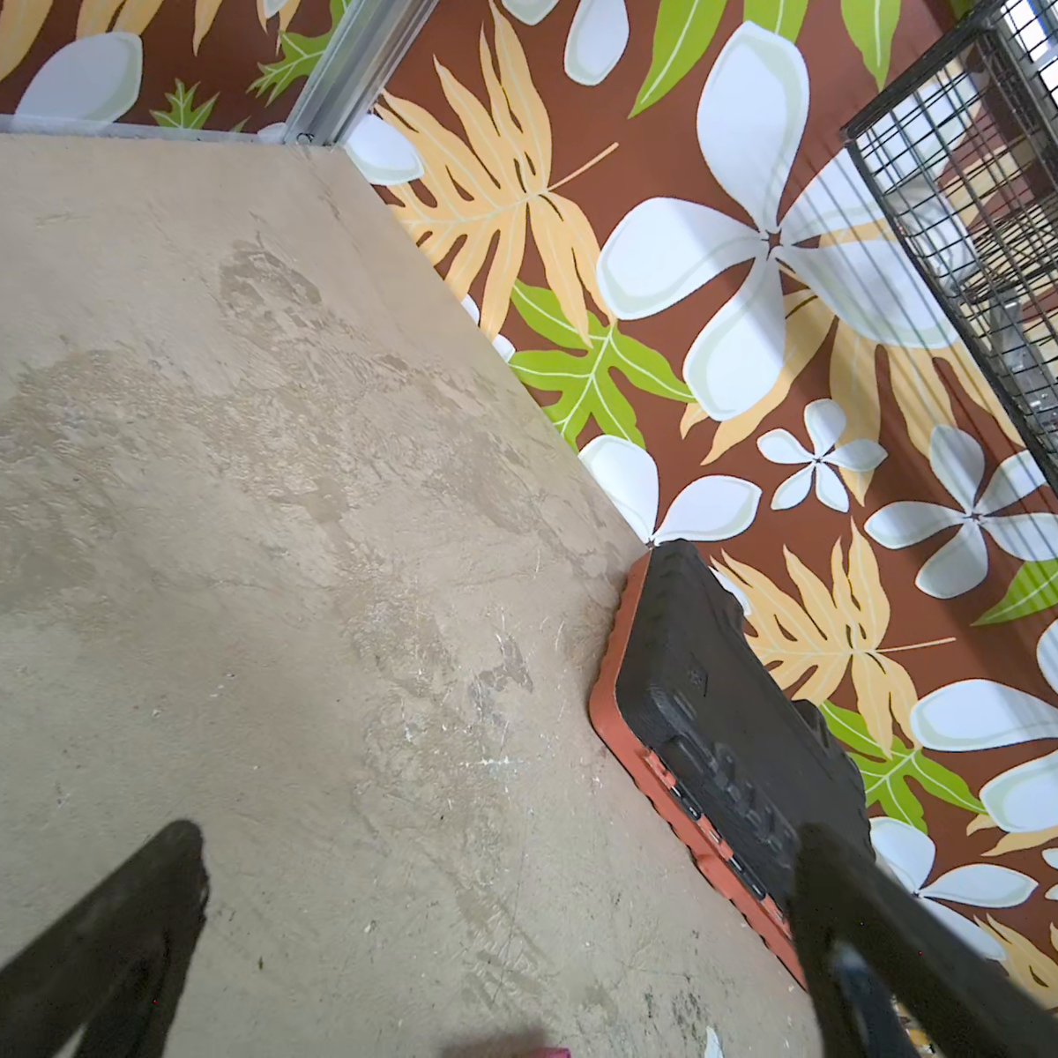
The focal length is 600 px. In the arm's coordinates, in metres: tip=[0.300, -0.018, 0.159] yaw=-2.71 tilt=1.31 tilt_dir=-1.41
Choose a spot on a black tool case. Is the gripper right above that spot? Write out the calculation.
Black tool case: pixel (726, 714)
Going straight down, the gripper lands at: (133, 978)
Offset right in the image ≈ 0.292 m
Offset up in the image ≈ 0.146 m
Image right, in the arm's axes = (cos(yaw), sin(yaw)) = (cos(-2.71), sin(-2.71)) = (-0.908, -0.418)
Image up, in the arm's axes = (-sin(yaw), cos(yaw)) = (0.418, -0.908)
Move = offset right × image right + offset up × image up = 0.292 × (-0.908, -0.418) + 0.146 × (0.418, -0.908) = (-0.204, -0.255) m
New position = tip + move = (0.300, -0.018) + (-0.204, -0.255) = (0.096, -0.273) m
Distance to move = √((-0.204)² + (-0.255)²) = 0.327 m
Lined up (within 0.02 m)? 0.327 ≥ 0.02, so no
